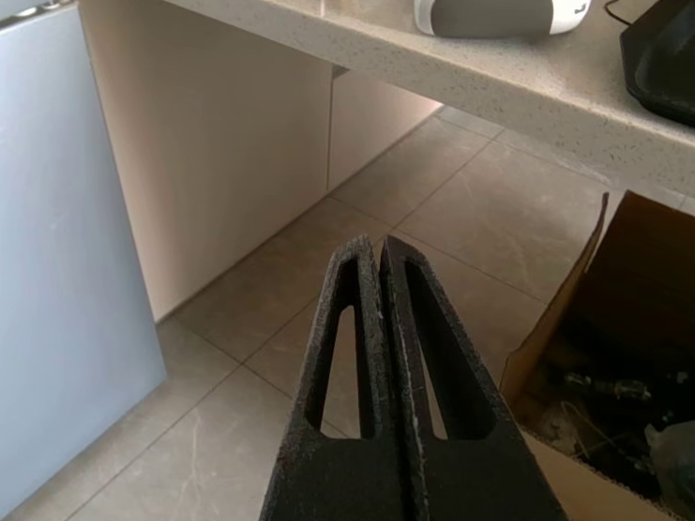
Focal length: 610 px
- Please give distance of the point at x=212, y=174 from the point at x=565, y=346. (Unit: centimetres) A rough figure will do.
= 82
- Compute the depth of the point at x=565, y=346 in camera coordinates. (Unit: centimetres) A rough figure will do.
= 131
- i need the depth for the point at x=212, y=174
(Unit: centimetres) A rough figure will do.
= 118
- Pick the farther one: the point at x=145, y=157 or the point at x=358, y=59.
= point at x=145, y=157
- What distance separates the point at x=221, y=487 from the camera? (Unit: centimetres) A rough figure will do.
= 109
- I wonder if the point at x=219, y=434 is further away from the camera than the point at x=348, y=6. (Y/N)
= Y
